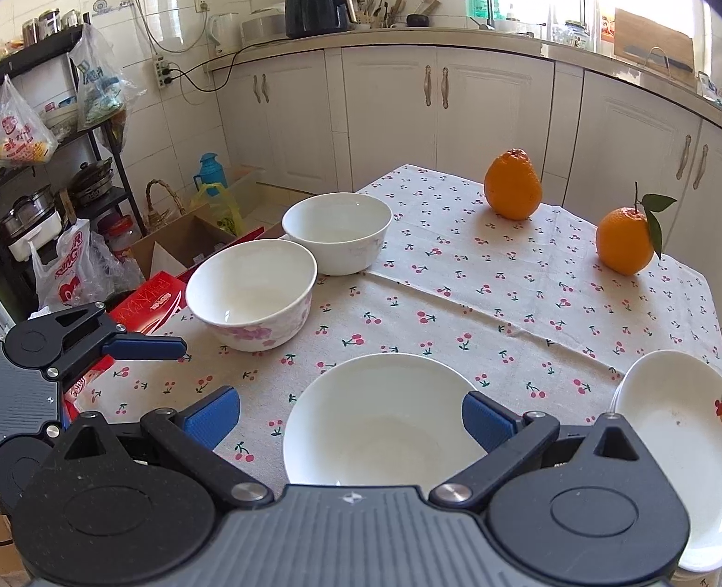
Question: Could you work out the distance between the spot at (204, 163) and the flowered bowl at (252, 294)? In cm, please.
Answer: 150.6 cm

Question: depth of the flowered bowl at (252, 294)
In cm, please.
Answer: 31.8 cm

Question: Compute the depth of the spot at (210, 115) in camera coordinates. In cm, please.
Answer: 157.3 cm

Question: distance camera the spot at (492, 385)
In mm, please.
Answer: 247 mm

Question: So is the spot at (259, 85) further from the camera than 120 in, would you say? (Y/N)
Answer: N

